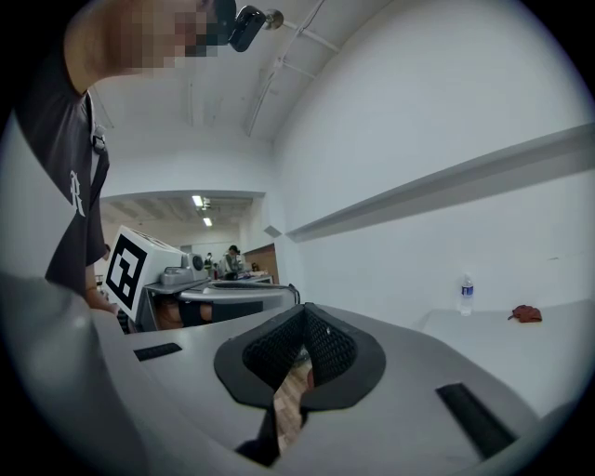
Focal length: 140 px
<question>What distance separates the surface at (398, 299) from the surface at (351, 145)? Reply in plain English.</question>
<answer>~97.9 centimetres</answer>
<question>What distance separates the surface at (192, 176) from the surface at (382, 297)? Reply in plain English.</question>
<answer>~204.7 centimetres</answer>
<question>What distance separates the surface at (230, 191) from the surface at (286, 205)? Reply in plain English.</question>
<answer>~68.1 centimetres</answer>
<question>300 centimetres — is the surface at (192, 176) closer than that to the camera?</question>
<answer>yes</answer>
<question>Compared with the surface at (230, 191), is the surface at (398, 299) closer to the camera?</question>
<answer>yes</answer>
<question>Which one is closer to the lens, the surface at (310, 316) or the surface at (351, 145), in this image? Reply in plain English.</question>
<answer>The surface at (310, 316), it seems.</answer>
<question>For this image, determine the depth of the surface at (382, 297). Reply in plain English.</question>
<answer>It's roughly 79.9 centimetres from the lens.</answer>
